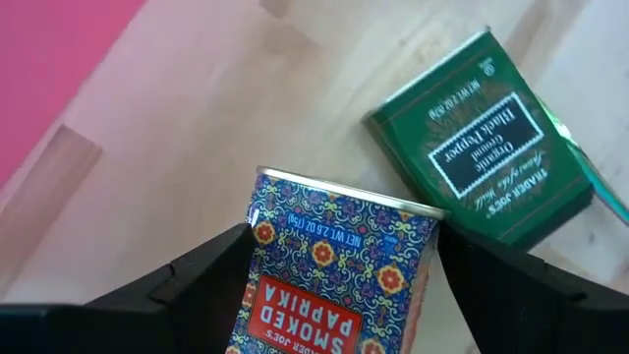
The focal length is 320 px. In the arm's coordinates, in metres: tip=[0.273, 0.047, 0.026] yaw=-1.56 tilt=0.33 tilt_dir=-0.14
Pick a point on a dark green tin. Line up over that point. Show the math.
Dark green tin: pixel (470, 141)
Where the gripper would land: (346, 235)
Offset right in the picture ≈ 0.049 m
Offset up in the picture ≈ 0.033 m
Picture right, in the arm's axes = (cos(yaw), sin(yaw)) = (cos(-1.56), sin(-1.56)) = (0.011, -1.000)
Picture up, in the arm's axes = (-sin(yaw), cos(yaw)) = (1.000, 0.011)
Move = offset right × picture right + offset up × picture up = 0.049 × (0.011, -1.000) + 0.033 × (1.000, 0.011) = (0.034, -0.049) m
Goal = tip + move = (0.273, 0.047) + (0.034, -0.049) = (0.307, -0.002) m
Distance to move = √(0.034² + (-0.049)²) = 0.060 m
Lined up before moving (within 0.02 m)? 0.060 ≥ 0.02, so no
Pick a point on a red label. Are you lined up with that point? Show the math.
Red label: pixel (298, 323)
Where the gripper would land: (346, 235)
Offset right in the picture ≈ -0.017 m
Offset up in the picture ≈ -0.027 m
Picture right, in the arm's axes = (cos(yaw), sin(yaw)) = (cos(-1.56), sin(-1.56)) = (0.011, -1.000)
Picture up, in the arm's axes = (-sin(yaw), cos(yaw)) = (1.000, 0.011)
Move = offset right × picture right + offset up × picture up = -0.017 × (0.011, -1.000) + (-0.027) × (1.000, 0.011) = (-0.027, 0.017) m
Goal = tip + move = (0.273, 0.047) + (-0.027, 0.017) = (0.246, 0.064) m
Distance to move = √((-0.027)² + 0.017²) = 0.032 m
Lined up (within 0.02 m)? 0.032 ≥ 0.02, so no
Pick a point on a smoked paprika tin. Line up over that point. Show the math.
Smoked paprika tin: pixel (346, 239)
Where the gripper would land: (346, 235)
Offset right in the picture ≈ -0.002 m
Offset up in the picture ≈ 0.001 m
Picture right, in the arm's axes = (cos(yaw), sin(yaw)) = (cos(-1.56), sin(-1.56)) = (0.011, -1.000)
Picture up, in the arm's axes = (-sin(yaw), cos(yaw)) = (1.000, 0.011)
Move = offset right × picture right + offset up × picture up = -0.002 × (0.011, -1.000) + 0.001 × (1.000, 0.011) = (0.001, 0.002) m
Goal = tip + move = (0.273, 0.047) + (0.001, 0.002) = (0.274, 0.049) m
Distance to move = √(0.001² + 0.002²) = 0.002 m
Lined up before moving (within 0.02 m)? 0.002 < 0.02, so yes
